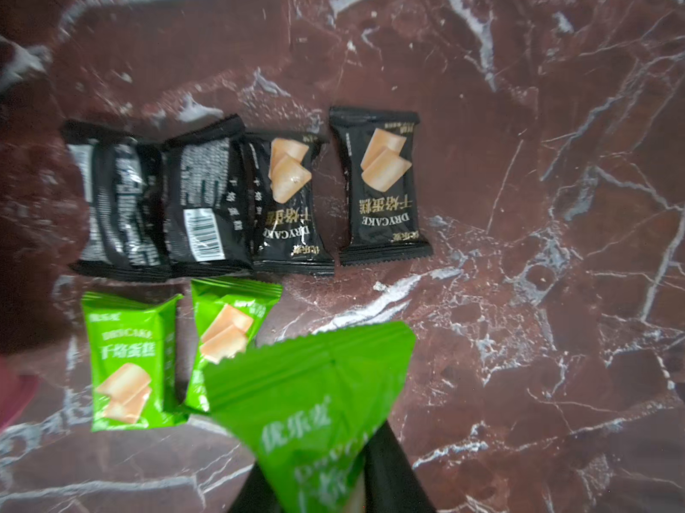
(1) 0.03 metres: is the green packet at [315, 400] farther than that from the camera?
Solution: Yep.
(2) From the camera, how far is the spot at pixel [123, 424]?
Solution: Somewhere near 0.159 metres.
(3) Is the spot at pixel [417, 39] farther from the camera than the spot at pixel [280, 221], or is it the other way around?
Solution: The spot at pixel [417, 39] is deeper.
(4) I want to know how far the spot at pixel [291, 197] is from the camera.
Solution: Maybe 0.150 metres.
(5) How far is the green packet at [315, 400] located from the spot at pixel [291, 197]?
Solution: The distance is about 0.106 metres.
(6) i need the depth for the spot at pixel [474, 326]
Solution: I'd say 0.203 metres.
